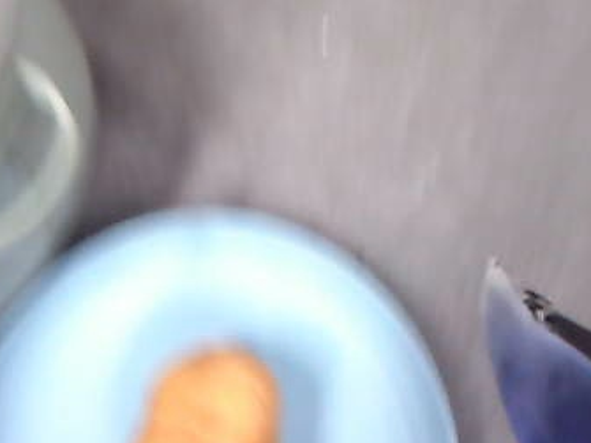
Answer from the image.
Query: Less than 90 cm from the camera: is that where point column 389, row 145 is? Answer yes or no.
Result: yes
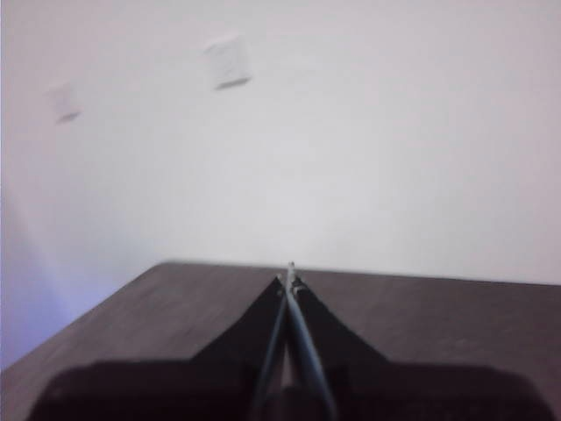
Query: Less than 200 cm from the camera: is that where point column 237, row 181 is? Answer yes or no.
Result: yes
